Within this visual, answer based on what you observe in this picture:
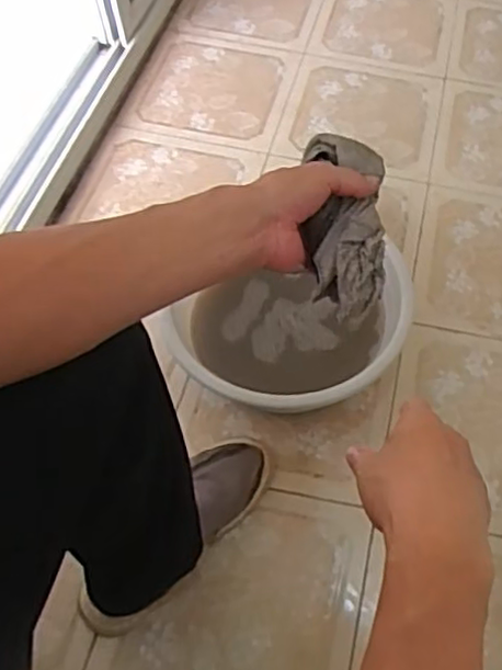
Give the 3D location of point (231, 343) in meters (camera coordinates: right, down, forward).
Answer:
(-0.022, 0.008, 0.989)

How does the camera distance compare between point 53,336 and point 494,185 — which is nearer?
point 53,336

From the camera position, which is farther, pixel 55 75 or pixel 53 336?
pixel 55 75

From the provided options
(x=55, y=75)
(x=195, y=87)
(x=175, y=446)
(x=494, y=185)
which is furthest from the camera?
(x=55, y=75)

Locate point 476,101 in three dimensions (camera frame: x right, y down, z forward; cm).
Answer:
(46.0, -48.0, 130.6)

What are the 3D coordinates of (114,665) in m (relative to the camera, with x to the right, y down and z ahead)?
(-0.149, 0.374, 0.860)

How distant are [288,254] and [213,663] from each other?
55.7 cm

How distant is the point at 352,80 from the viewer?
52.85 inches

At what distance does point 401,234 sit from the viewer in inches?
45.17

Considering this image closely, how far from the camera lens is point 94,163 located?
1256 millimetres

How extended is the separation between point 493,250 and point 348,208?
66.7cm

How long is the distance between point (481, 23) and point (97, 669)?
1.397 m

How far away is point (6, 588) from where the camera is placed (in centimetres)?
68.9

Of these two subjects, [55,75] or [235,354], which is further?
[55,75]

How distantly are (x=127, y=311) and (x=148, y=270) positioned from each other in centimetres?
3.0

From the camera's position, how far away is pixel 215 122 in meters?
1.264

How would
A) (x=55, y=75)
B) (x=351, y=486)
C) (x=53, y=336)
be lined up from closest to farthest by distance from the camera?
1. (x=53, y=336)
2. (x=351, y=486)
3. (x=55, y=75)

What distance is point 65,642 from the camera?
2.863ft

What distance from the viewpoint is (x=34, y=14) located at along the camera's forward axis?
1.596 m

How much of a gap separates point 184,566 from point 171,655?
0.410 feet

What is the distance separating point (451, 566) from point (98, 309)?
0.260m

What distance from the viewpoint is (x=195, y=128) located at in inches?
50.09

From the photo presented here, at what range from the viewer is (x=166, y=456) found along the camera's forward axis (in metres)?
0.697
